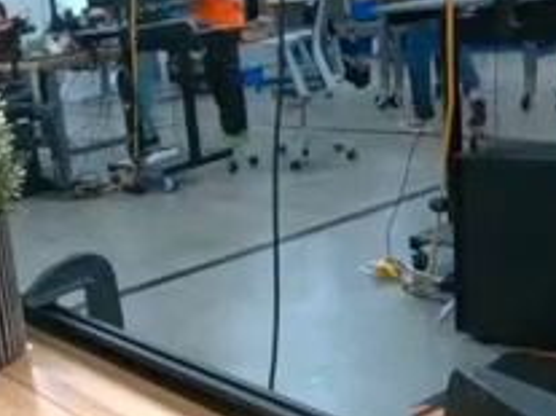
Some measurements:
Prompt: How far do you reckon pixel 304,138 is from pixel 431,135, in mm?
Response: 763 mm

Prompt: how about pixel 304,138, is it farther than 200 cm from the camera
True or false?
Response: true

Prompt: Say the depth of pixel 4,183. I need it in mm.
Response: 615 mm

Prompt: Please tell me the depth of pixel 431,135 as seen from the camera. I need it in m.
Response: 5.630 m

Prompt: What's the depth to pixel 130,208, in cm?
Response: 497.5 cm

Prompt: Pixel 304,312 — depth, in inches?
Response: 126.8 in

